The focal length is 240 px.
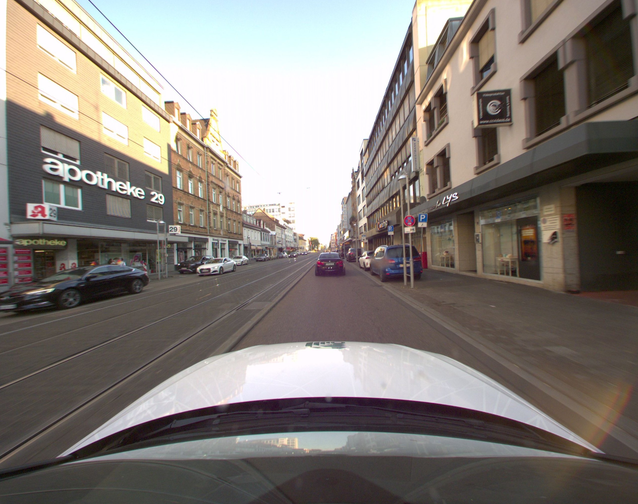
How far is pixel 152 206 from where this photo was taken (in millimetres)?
23214

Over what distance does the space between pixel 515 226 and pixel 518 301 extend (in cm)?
447

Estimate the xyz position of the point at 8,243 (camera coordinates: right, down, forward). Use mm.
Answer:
(-14298, -390, 11355)

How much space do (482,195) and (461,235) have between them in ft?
13.6

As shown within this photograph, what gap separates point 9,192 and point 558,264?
2404cm

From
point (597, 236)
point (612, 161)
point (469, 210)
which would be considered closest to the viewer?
point (612, 161)

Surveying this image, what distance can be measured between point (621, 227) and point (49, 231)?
23774mm

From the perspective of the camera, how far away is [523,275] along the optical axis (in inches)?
319

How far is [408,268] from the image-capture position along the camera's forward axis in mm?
10827

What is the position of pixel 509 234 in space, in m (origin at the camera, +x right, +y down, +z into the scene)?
(7.56, -0.69, 9.52)

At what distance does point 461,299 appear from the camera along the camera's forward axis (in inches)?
270

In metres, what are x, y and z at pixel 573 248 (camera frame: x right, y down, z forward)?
(7.20, -0.10, 6.77)

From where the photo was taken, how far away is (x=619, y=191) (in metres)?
6.73

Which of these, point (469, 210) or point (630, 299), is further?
point (469, 210)

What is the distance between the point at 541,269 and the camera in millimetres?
7405

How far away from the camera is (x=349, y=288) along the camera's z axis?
1002cm

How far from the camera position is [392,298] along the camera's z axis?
7702mm

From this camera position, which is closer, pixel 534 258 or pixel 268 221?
pixel 534 258

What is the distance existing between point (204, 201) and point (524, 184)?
34.0 meters

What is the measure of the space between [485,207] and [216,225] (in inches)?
1330

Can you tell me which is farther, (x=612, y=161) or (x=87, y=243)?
(x=87, y=243)

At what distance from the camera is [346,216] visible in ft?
253

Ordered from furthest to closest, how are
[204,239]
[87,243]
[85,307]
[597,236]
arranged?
[204,239], [87,243], [85,307], [597,236]
